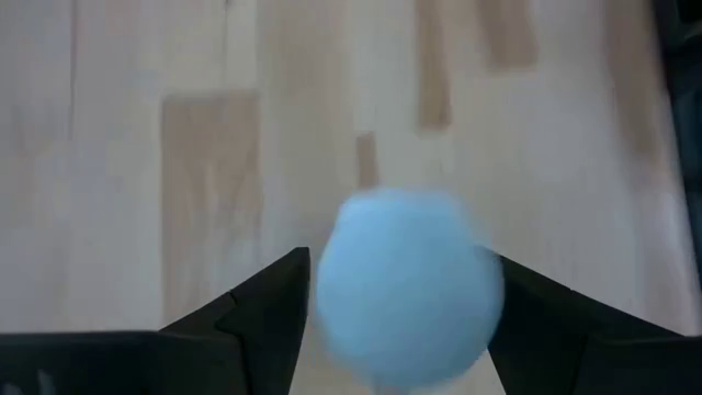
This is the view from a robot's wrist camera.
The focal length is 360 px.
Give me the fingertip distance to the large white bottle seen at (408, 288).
3.3 cm

